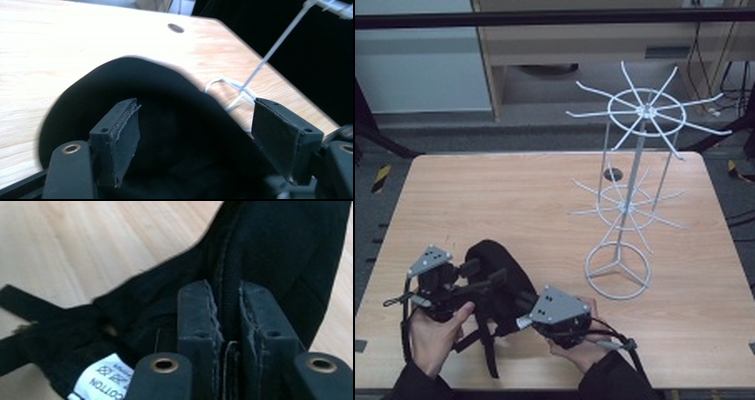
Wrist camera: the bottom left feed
the surface at [38, 394] distance from viewpoint: 192 millimeters
camera-nearest of the surface at [197, 305] and the surface at [261, 266]: the surface at [197, 305]
direct distance the surface at [281, 329]–the surface at [38, 394]: 156 millimeters
the surface at [278, 214]–the surface at [173, 203] distance: 239 millimeters
